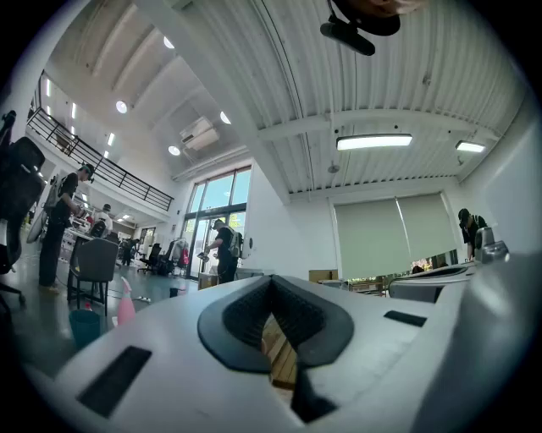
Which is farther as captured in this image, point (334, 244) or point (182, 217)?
point (182, 217)

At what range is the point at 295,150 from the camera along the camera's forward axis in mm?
1887

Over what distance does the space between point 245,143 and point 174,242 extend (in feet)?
14.595

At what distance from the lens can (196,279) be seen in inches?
146.99

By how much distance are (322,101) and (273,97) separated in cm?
57.6

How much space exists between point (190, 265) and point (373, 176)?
238.08 inches

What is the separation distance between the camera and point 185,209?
5050 mm

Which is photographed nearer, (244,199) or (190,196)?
(244,199)

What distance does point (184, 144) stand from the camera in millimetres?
4485

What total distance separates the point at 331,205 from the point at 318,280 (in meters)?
1.635

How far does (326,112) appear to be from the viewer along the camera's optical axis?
1.250 metres

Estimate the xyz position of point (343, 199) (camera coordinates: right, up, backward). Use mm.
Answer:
(1706, 345, -2670)

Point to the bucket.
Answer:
(83,326)

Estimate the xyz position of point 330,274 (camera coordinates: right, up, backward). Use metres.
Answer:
(1.183, -1.165, -2.172)

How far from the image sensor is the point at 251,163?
4.539m

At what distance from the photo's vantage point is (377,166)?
1979 mm

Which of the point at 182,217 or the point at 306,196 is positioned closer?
the point at 306,196

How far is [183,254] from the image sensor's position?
382.4 cm
